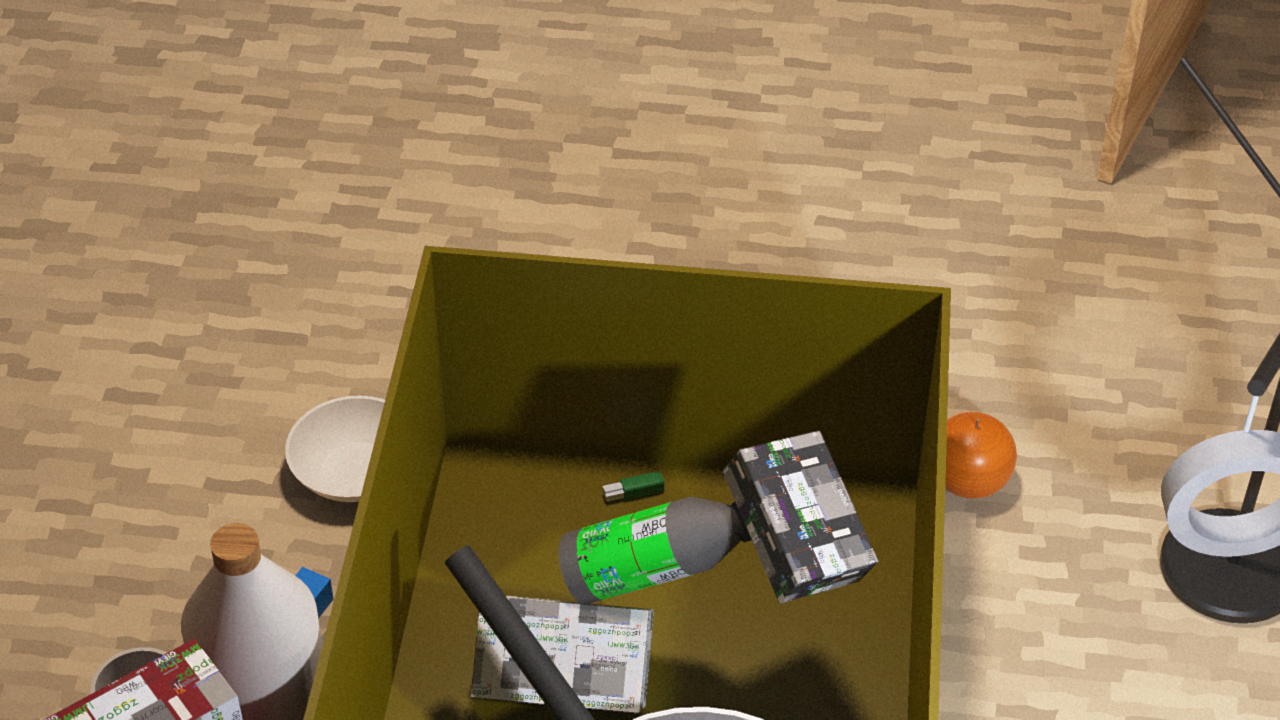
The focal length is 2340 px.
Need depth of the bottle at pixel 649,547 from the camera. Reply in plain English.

Looks like 1.66 m.

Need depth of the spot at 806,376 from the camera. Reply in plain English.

Looks like 1.83 m.

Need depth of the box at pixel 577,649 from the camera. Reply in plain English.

Looks like 1.70 m.

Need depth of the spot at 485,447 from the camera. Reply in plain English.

Looks like 1.93 m.

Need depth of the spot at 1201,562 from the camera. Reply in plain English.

Looks like 1.84 m.

